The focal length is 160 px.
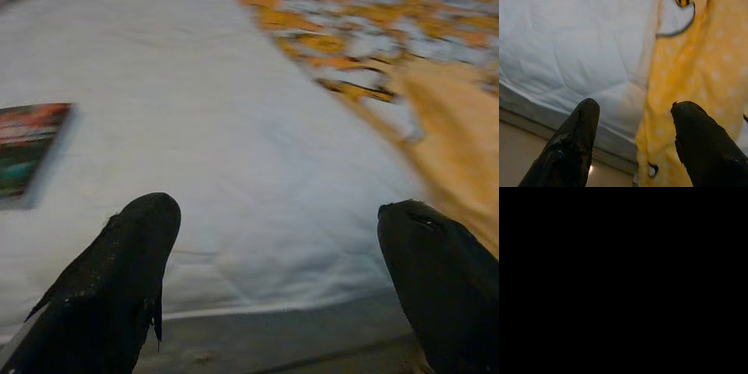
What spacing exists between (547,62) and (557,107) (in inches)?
3.43

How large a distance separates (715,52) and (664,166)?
178mm

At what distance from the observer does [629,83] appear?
10.66 inches

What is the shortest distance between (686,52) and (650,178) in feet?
0.673

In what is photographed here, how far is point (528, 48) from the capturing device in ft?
0.928

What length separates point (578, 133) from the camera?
0.222 feet

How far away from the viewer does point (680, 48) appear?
0.850 ft

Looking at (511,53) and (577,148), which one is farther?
(511,53)

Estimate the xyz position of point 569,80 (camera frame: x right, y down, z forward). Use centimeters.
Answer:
(-9.5, -2.2, 28.1)

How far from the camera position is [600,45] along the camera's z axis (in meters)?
0.280

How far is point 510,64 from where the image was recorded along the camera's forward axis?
11.56 inches

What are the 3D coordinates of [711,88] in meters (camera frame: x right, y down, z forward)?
(0.113, -0.005, 0.204)

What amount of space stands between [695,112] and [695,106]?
11mm

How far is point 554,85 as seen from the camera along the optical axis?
28.8 centimetres

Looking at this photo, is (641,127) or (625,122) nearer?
(641,127)

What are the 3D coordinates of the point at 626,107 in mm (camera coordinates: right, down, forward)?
(5, 25, 277)

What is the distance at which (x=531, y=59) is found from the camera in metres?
0.284

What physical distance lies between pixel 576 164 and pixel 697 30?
0.284 metres

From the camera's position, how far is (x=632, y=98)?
0.890 ft

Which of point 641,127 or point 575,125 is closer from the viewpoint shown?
point 575,125

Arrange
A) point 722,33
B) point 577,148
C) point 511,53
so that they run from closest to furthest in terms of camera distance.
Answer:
point 577,148 < point 722,33 < point 511,53

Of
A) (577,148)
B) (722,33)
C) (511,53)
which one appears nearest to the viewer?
(577,148)
